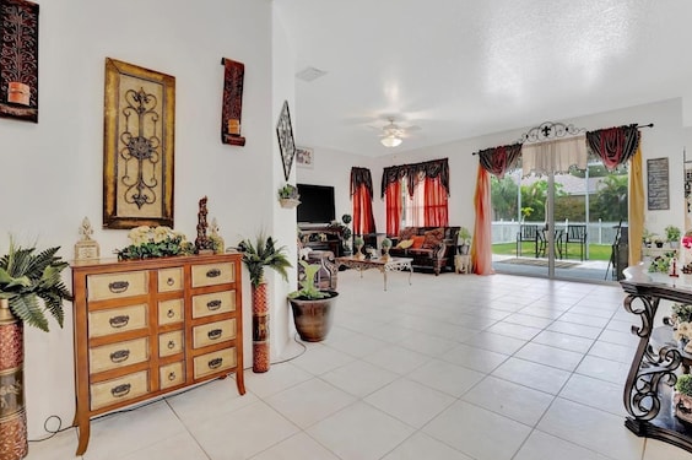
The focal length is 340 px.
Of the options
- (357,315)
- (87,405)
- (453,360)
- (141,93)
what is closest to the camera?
(87,405)

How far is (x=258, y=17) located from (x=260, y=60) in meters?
0.33

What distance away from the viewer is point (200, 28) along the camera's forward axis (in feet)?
7.79

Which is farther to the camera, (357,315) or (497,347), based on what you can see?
(357,315)

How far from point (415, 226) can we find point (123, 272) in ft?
23.1

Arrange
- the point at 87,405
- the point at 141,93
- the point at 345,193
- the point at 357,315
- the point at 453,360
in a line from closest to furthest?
the point at 87,405
the point at 141,93
the point at 453,360
the point at 357,315
the point at 345,193

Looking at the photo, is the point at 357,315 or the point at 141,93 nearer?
the point at 141,93

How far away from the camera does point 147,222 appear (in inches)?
85.2

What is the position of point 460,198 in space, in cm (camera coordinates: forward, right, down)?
(729, 250, -70)

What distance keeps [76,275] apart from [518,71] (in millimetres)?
4538

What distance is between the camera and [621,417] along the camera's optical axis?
1.90 metres

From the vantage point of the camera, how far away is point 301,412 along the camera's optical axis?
201 cm

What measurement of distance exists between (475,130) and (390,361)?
17.6 feet

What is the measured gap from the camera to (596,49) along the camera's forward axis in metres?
3.38

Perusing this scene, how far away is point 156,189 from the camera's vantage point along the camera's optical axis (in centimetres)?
220

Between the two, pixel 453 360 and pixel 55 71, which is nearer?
pixel 55 71

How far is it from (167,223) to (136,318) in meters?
0.66

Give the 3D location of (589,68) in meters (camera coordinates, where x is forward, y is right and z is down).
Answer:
(3.79, 2.81, -1.87)

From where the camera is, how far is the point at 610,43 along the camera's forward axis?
3.26 meters

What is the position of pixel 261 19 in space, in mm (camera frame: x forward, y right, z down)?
(2681, -671, -1695)

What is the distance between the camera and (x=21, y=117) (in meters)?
1.73

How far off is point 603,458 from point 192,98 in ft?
10.2

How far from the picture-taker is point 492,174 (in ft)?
21.9
